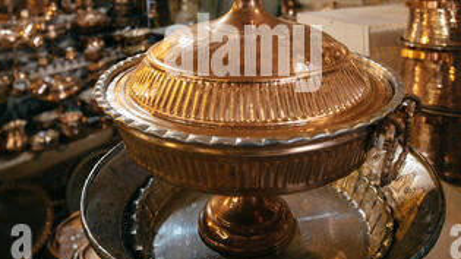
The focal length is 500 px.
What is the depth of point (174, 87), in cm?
52.0
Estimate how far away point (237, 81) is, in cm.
50.4
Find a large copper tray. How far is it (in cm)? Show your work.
Location: (397, 196)
Edges: (81, 211), (444, 214)
Apparent size = sqrt((444 - 81)**2 + (214 - 211)**2) = 363 px
Physical size ~ 43.6 cm
Distance = focal length * physical size / apparent size = 500 * 43.6 / 363 = 60.1 cm
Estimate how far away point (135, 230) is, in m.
0.606
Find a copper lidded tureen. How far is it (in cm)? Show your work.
Location: (248, 114)
Edges: (110, 114), (406, 111)
Apparent size = sqrt((406 - 110)**2 + (114 - 111)**2) = 296 px
Physical size ~ 30.1 cm
Distance = focal length * physical size / apparent size = 500 * 30.1 / 296 = 50.8 cm
